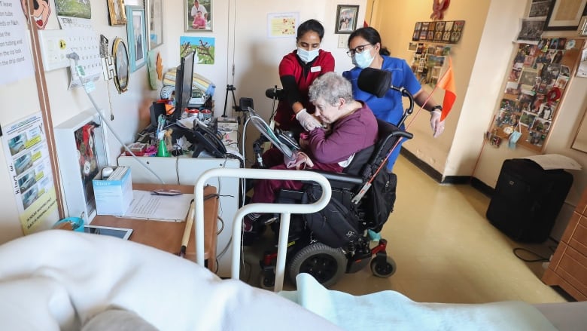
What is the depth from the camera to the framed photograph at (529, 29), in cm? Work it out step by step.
Edges: (516, 39), (544, 20)
Physical size across the view ≈ 29.3 cm
Apparent size = √((544 − 516)² + (39 − 20)²) = 34 px
Focal length ≈ 330 px
Depth = focal length × physical size / apparent size = 330 × 29.3 / 34 = 284.4 cm
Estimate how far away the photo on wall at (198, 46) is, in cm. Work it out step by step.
Edges: (180, 50), (214, 50)
Physical size across the view ≈ 29.9 cm
Apparent size = 214 − 180 = 34 px
Depth = focal length × physical size / apparent size = 330 × 29.9 / 34 = 290.2 cm
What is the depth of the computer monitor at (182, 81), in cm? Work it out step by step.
Edges: (187, 54), (180, 119)
Physical size across the view ≈ 35.5 cm
Apparent size = √((187 − 180)² + (119 − 54)²) = 65 px
Depth = focal length × physical size / apparent size = 330 × 35.5 / 65 = 180.2 cm
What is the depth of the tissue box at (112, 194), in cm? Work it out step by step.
Edges: (119, 166), (119, 216)
Physical size across the view ≈ 18.5 cm
Apparent size = 216 − 166 = 50 px
Depth = focal length × physical size / apparent size = 330 × 18.5 / 50 = 122.1 cm
